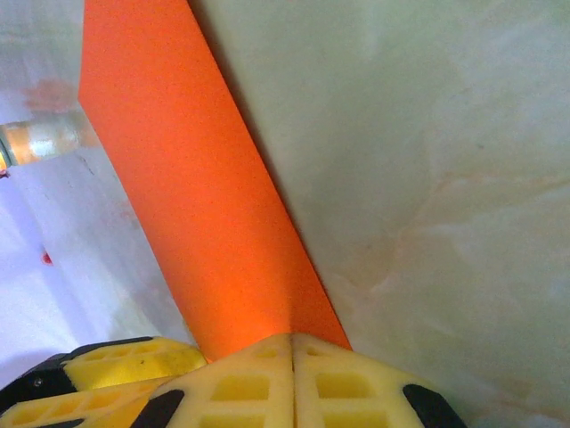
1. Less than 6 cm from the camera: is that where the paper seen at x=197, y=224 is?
nope
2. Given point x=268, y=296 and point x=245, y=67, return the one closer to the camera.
point x=245, y=67
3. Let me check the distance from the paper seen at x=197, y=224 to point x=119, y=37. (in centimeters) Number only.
5.8
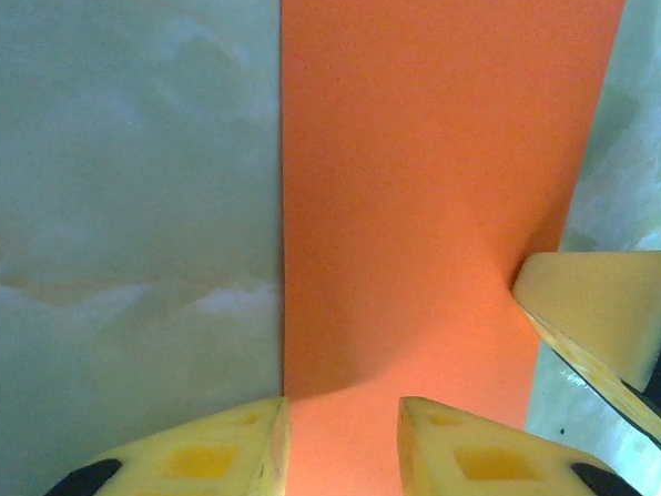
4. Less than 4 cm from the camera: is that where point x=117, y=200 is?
nope
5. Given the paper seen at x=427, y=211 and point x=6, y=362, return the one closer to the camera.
point x=6, y=362
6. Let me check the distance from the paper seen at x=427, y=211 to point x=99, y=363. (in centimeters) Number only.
7.2
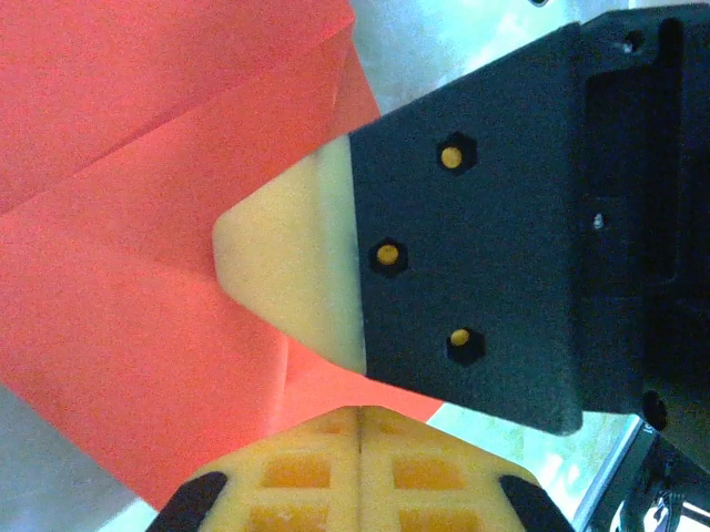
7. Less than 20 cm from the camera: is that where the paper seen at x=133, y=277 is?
yep
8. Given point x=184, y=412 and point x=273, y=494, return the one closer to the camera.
point x=273, y=494
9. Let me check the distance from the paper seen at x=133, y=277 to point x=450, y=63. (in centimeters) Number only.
10.7
